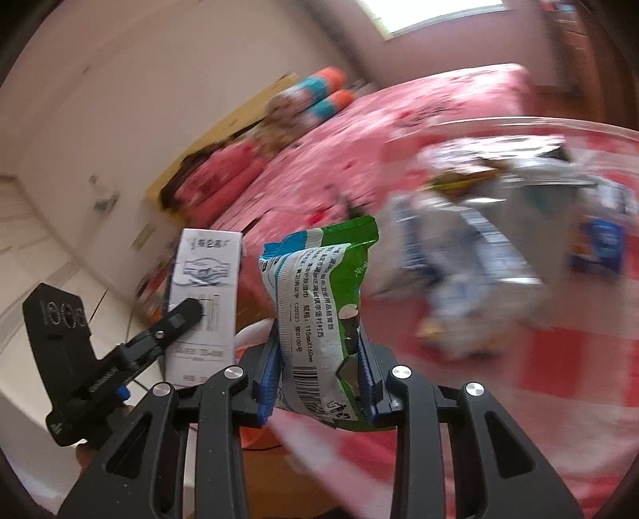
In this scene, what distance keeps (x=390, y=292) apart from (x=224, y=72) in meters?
2.60

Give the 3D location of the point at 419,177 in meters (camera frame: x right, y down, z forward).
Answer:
(0.151, -0.134, 0.344)

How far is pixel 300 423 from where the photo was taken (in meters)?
0.21

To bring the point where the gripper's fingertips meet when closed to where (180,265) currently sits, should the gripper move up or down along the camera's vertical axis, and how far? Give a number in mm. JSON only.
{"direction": "up", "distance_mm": 36}

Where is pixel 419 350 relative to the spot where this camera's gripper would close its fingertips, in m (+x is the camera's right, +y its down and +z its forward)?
(0.085, 0.040, 0.067)

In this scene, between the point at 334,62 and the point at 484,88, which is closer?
the point at 484,88

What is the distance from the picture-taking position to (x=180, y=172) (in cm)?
146.5

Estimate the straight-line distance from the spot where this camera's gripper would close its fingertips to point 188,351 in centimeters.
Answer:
10.0

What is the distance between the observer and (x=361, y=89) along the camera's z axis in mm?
2113

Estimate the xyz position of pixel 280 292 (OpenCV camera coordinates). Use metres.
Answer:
(-0.017, 0.012, 0.103)

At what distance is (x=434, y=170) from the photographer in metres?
0.34

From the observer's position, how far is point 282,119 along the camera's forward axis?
176.6cm

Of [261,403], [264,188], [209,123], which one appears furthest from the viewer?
[209,123]

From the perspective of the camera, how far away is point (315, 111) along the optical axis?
1674mm

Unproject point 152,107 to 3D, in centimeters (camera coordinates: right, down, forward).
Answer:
(-148.9, -138.1, 144.0)

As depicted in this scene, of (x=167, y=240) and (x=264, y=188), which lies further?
(x=167, y=240)

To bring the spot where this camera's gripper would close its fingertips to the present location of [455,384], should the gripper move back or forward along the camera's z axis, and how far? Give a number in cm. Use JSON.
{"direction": "forward", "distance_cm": 2.8}

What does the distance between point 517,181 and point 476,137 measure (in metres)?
0.23

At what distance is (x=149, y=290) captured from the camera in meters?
1.56

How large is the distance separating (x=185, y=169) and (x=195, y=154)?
159 mm

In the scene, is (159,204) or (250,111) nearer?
(159,204)

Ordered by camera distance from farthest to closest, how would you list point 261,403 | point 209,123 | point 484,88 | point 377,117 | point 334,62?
point 334,62, point 209,123, point 377,117, point 484,88, point 261,403

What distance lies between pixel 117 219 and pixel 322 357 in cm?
226.3

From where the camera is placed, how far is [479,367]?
15.3 cm

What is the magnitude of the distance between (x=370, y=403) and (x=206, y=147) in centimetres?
195.4

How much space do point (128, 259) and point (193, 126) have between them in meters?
1.29

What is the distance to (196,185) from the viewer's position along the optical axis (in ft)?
4.49
